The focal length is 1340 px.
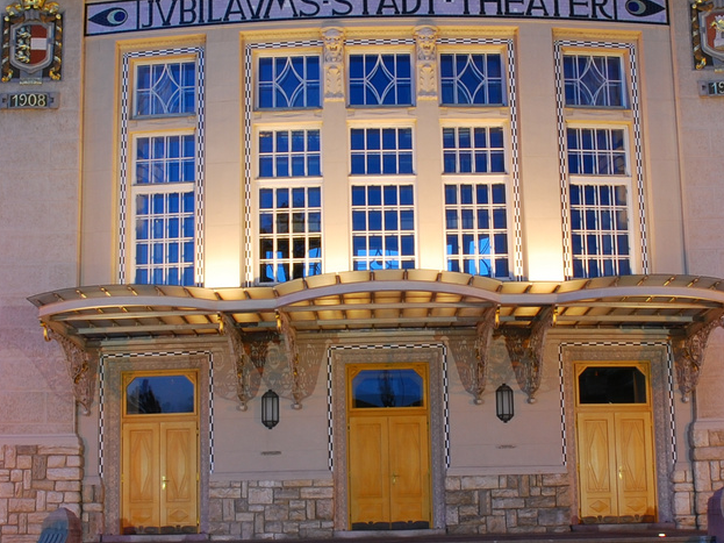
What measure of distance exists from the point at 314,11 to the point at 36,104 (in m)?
5.14

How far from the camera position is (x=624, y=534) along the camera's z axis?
20843 millimetres

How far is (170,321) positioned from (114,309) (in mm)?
1054

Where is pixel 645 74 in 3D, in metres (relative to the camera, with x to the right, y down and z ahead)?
(5.08, -3.52, 23.95)

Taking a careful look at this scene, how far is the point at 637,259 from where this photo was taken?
77.5ft

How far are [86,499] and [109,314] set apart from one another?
131 inches

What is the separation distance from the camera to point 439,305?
69.6 feet

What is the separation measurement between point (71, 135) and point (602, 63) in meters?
9.56

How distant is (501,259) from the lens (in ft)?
76.0

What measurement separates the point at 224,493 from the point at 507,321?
547 centimetres

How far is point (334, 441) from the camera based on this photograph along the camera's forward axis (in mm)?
22415

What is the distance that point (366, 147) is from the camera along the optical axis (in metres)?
23.5

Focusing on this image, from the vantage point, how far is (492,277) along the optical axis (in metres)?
22.0

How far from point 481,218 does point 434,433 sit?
382 cm

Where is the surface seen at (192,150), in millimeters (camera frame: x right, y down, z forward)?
(-2998, -2140, 23900)

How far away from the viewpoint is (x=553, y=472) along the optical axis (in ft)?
73.5

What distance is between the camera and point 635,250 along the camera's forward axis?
23.7 metres

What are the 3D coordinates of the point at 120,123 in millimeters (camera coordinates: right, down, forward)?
(-4290, -2623, 24033)
